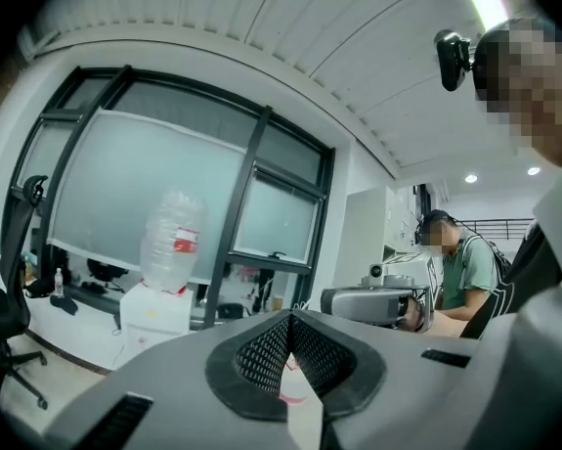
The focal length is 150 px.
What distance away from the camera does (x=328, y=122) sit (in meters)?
1.400

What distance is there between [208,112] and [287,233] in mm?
1437

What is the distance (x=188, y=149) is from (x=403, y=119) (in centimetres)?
229.0

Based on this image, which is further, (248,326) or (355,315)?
(355,315)

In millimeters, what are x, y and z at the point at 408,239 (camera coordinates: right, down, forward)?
(1227, 120, 1143)

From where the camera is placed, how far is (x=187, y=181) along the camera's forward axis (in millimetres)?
1078

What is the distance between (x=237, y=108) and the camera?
131.4cm

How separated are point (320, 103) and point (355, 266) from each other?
5.331 ft

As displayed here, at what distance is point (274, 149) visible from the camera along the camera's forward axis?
59.40 inches

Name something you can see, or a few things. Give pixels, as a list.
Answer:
- seated person (461, 278)

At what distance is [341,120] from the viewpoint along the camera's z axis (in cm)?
139.1

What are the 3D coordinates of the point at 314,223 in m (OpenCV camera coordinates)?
(0.361, -0.018, 1.579)

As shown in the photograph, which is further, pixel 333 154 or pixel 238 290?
pixel 333 154

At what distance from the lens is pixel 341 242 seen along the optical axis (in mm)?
1265

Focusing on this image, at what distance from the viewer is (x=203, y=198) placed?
112.9cm

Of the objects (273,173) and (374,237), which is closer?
(374,237)

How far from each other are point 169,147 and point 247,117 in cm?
81.5

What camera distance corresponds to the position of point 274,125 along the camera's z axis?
1.526 m
